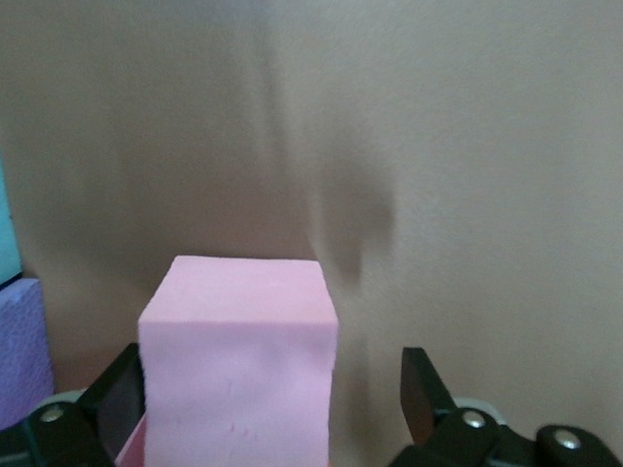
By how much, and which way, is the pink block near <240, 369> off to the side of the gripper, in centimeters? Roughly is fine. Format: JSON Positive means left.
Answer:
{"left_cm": 1}
